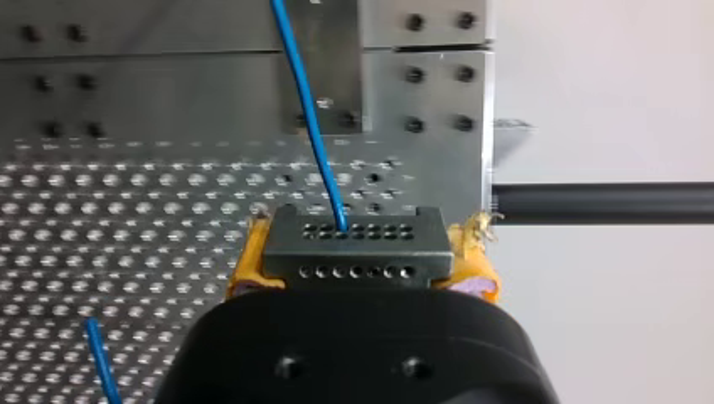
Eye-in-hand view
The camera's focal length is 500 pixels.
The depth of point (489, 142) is 32 cm.
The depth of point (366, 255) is 11 cm.
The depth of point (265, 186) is 34 cm.
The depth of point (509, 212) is 36 cm.
